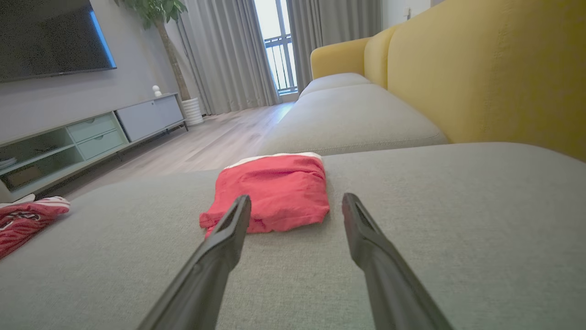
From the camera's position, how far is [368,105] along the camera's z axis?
0.867 m

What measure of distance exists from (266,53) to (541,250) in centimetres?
389.4

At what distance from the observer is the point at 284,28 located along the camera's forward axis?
11.094 feet

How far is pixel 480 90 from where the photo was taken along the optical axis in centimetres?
49.6

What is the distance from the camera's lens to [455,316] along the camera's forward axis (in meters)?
0.161

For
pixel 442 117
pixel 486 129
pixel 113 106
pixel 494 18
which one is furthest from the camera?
pixel 113 106

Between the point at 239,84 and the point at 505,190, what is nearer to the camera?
the point at 505,190

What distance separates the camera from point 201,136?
2.620m

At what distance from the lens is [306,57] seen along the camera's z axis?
3.357 meters

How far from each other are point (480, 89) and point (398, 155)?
29.5 cm

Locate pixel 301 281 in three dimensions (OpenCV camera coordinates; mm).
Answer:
(7, 90, 207)

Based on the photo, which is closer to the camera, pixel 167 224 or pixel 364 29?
pixel 167 224

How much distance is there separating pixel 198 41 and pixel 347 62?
2483 millimetres

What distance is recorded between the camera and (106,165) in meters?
2.242

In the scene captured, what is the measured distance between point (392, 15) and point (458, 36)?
2421mm

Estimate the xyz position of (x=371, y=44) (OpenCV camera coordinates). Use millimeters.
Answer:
(672, -1202, 1926)

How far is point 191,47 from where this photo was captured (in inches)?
139.24
